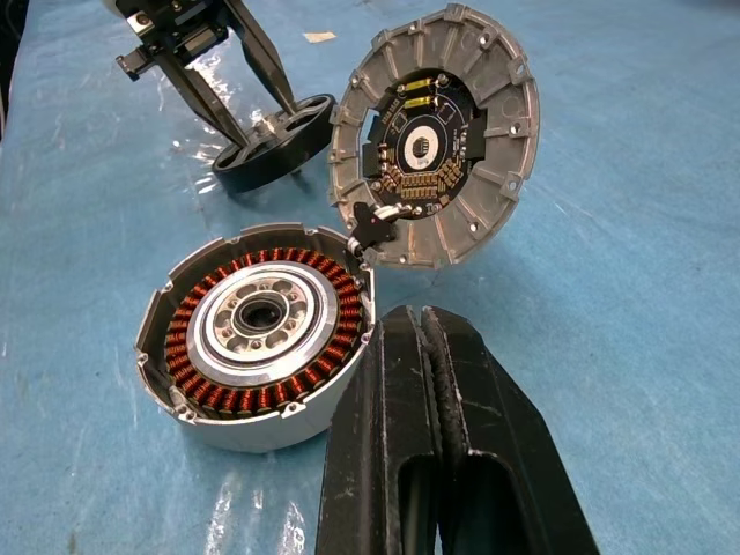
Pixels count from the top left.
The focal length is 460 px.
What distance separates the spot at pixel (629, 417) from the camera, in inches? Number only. 6.2
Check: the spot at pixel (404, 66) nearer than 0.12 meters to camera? no
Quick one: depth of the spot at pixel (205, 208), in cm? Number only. 26.3
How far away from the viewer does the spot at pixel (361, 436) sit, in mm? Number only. 64
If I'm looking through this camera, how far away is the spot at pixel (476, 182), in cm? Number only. 15.1
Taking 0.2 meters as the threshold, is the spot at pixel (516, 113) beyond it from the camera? no
